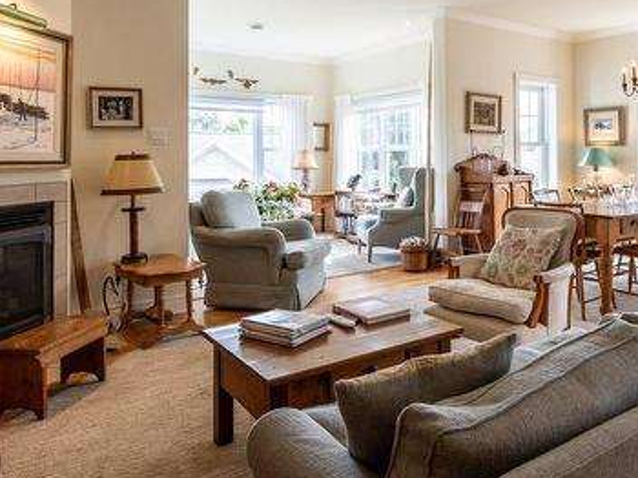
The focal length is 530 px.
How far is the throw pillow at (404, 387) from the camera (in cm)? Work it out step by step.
Edge pixels: (336, 402), (516, 346)
Real size ≈ 41.2 cm
Size in pixels = √((516 − 336)² + (402 − 346)²) = 189 px
Distance from the camera = focal length × real size ÷ size in pixels = 530 × 41.2 ÷ 189 = 115.5 cm
